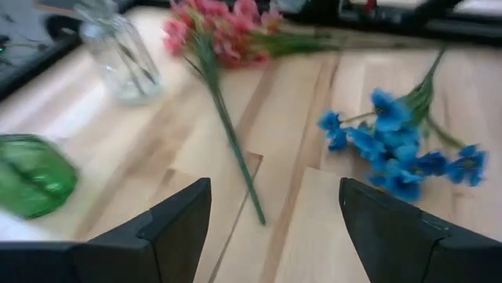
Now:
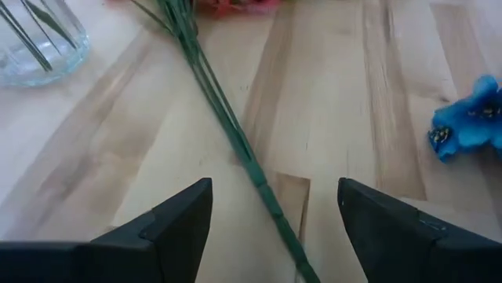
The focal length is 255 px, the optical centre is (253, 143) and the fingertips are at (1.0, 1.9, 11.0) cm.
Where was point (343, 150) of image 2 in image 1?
[283, 143]
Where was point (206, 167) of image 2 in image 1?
[215, 148]
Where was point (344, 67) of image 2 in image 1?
[299, 101]
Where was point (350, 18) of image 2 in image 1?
[311, 71]
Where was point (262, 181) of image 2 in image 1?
[239, 156]
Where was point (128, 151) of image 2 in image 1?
[178, 138]
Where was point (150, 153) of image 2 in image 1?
[188, 140]
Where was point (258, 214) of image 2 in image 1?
[236, 171]
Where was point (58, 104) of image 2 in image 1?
[145, 114]
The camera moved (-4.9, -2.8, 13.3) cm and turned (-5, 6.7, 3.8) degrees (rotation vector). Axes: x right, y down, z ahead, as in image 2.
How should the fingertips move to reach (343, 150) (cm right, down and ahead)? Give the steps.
Same point in image 1: (283, 143)
Lens distortion: small
With the camera's turn undone = (283, 143) rotated by (5, -6.7, -3.8) degrees = (252, 120)
Shift in x = 252 - 343 = -91 px
Pixels from centre = 252 - 253 = -1 px
Depth = (focal length * move right - pixels from centre * move ahead) / shift = (255 * (-4.9) - (-1) * 13.3) / (-91) = (-1249.5 - (-13.3)) / (-91) = -1236.2 / (-91) = 13.6 cm
Right of the camera = (x - centre x) * depth / focal length = (343 - 253) * 13.6 / 255 = 4.8 cm
Down from the camera = (y - centre y) * depth / focal length = (150 - 143) * 13.6 / 255 = 0.4 cm
From the fingertips = (right, down, depth) - fingertips = (4.8, 0.4, 13.6) - (1.0, 1.9, 11.0) = (3.8, -1.5, 2.6) cm
Between the fingers? no
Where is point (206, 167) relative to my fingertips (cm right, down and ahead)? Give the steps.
Same point in image 1: (215, 148)
Lens distortion: small
With the camera's turn undone = (215, 148) rotated by (5, -6.7, -3.8) degrees = (183, 129)
Shift in y = 129 - 167 = -38 px
Pixels from centre = 129 - 143 = -14 px
Depth = (focal length * move down - pixels from centre * move ahead) / shift = (255 * (-2.8) - (-14) * 13.3) / (-38) = (-714 - (-186.2)) / (-38) = -527.8 / (-38) = 13.9 cm
Right of the camera = (x - centre x) * depth / focal length = (206 - 253) * 13.9 / 255 = -2.6 cm
Down from the camera = (y - centre y) * depth / focal length = (167 - 143) * 13.9 / 255 = 1.3 cm
From the fingertips = (right, down, depth) - fingertips = (-2.6, 1.3, 13.9) - (1.0, 1.9, 11.0) = (-3.6, -0.6, 2.9) cm
Between the fingers? no
